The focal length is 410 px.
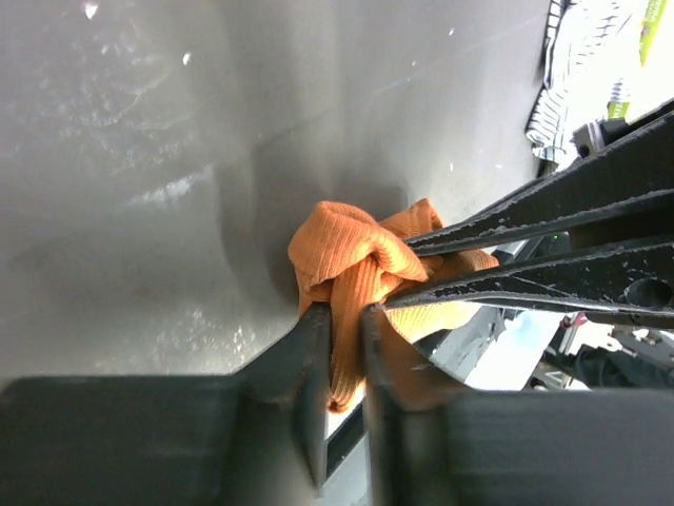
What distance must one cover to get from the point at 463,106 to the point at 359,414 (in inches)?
8.12

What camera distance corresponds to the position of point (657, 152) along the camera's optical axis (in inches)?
3.86

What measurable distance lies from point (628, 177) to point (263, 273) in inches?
4.40

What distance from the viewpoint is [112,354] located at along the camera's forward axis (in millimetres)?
111

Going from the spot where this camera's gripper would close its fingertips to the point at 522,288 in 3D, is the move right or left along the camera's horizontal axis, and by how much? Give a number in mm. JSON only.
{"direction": "right", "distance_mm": 53}

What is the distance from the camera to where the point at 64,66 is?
0.260 ft

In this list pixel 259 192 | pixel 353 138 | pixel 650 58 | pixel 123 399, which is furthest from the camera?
pixel 650 58

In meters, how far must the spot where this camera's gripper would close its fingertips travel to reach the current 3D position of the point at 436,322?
0.04

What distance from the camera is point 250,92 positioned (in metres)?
0.11

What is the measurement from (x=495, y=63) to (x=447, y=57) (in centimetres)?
5.7

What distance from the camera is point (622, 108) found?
505 millimetres

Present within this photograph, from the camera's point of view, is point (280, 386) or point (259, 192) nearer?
point (280, 386)

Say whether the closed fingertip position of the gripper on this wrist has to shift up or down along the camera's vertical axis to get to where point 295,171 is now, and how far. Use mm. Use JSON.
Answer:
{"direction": "up", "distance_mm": 47}

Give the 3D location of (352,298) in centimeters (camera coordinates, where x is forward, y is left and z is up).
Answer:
(12.3, -0.3, -1.3)

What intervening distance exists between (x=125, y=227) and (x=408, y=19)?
0.12 metres

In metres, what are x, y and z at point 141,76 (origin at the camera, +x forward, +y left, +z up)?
(0.090, 0.045, 0.039)

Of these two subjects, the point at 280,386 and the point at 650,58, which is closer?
the point at 280,386

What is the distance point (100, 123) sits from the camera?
88 millimetres

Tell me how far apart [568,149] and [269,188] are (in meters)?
0.32

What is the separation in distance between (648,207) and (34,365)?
15.2cm

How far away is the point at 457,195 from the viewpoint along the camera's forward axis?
0.25 m

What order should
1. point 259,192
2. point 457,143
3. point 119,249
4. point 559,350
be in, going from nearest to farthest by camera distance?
point 119,249 → point 259,192 → point 457,143 → point 559,350

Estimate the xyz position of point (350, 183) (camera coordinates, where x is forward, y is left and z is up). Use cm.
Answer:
(16.5, -0.3, 2.8)

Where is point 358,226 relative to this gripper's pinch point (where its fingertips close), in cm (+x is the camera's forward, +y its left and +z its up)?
(-3.4, -0.4, 2.7)

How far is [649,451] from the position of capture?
3.0 centimetres

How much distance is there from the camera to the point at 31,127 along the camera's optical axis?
0.08 meters

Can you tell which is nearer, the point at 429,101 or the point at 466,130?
the point at 429,101
